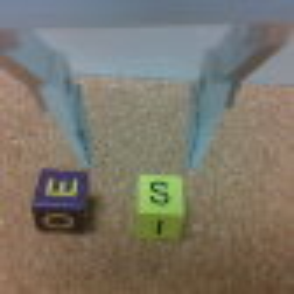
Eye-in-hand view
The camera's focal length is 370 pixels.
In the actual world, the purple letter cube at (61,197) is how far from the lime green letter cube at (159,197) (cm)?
7.0cm
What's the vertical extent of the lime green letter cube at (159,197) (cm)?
3.5cm
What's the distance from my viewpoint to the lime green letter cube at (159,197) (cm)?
26.8cm
